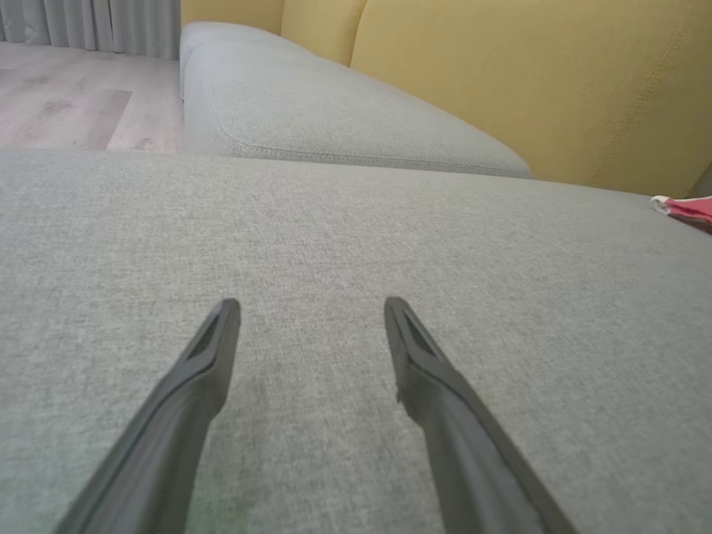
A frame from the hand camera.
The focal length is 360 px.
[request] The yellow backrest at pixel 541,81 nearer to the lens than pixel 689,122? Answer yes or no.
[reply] No.
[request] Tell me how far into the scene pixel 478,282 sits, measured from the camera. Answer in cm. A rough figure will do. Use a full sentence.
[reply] The distance from the camera to pixel 478,282 is 18 cm.
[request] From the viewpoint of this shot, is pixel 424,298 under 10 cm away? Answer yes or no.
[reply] No.
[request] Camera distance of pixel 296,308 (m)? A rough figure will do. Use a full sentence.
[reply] The camera is separated from pixel 296,308 by 0.13 m.
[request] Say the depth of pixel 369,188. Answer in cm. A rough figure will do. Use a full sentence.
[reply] Pixel 369,188 lies at roughly 26 cm from the camera.
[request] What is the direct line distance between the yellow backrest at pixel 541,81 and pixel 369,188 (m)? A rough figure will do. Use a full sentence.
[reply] In the real scene, the yellow backrest at pixel 541,81 and pixel 369,188 are separated by 0.63 m, point to point.
